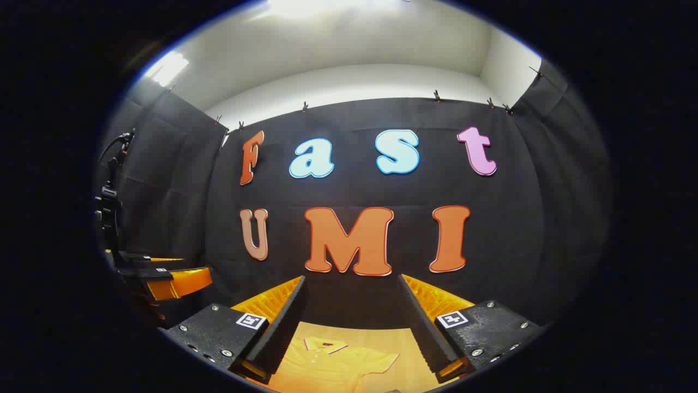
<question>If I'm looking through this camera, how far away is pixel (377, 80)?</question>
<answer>approx. 43.4 inches</answer>
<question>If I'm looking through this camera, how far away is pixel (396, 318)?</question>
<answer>approx. 22.9 inches</answer>
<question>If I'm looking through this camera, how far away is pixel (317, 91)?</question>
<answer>approx. 46.6 inches</answer>
